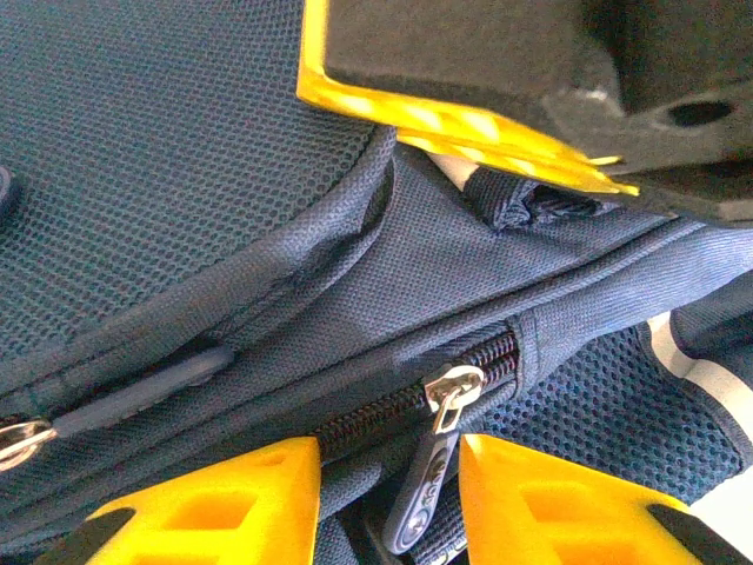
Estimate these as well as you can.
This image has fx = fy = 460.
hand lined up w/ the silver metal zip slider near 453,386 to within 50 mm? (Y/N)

Y

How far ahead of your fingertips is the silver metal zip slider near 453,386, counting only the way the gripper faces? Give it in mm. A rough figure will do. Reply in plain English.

Estimated 6 mm.

